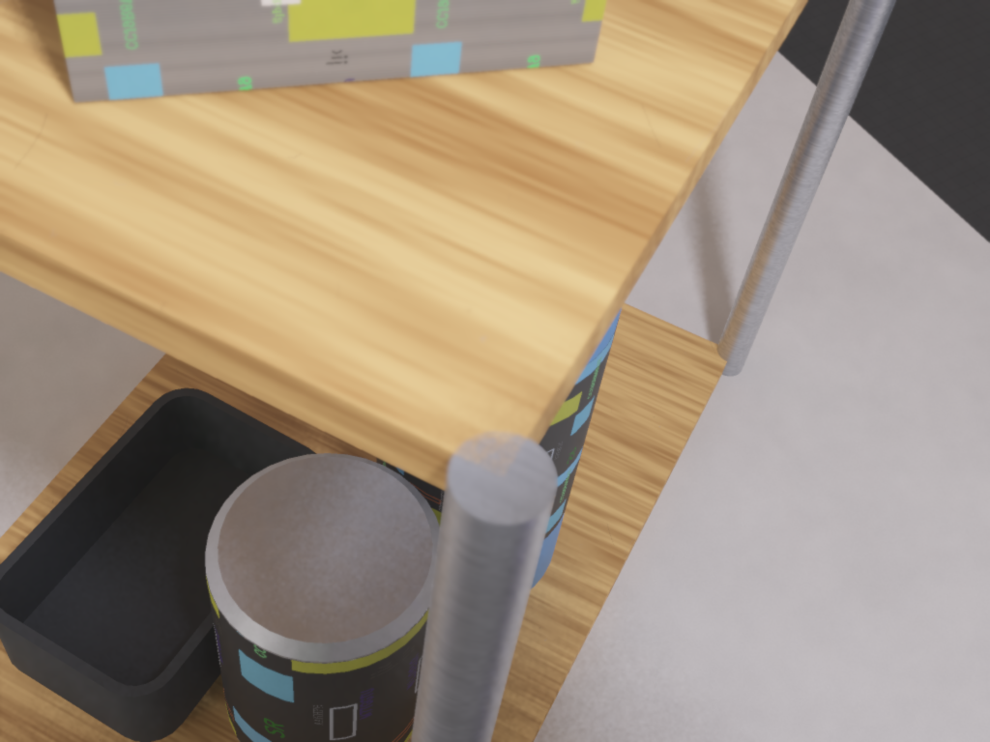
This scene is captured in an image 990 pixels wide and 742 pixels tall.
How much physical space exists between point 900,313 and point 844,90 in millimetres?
204

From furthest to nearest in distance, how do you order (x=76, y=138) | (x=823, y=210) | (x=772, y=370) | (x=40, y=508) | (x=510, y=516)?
(x=823, y=210) → (x=772, y=370) → (x=40, y=508) → (x=76, y=138) → (x=510, y=516)

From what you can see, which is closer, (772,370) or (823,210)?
(772,370)

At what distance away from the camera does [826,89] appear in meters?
0.479

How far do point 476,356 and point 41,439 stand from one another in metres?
0.414

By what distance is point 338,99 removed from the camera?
0.715ft

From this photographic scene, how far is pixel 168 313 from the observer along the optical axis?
18.6 cm

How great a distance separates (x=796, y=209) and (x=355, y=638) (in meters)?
0.261

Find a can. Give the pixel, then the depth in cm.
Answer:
(322, 600), 38.7 cm

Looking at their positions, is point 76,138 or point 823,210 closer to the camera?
point 76,138

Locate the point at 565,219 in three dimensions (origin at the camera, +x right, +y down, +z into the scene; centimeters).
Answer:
(1.1, -2.4, 20.6)

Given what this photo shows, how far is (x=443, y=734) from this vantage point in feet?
0.749

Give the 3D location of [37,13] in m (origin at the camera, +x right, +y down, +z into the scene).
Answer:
(-0.079, -0.062, 0.223)

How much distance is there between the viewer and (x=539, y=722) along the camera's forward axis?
48.7 centimetres

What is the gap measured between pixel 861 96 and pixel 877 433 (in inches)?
68.52

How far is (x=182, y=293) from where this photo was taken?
18.9cm

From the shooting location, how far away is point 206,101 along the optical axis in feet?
0.702

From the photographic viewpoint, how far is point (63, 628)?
487mm
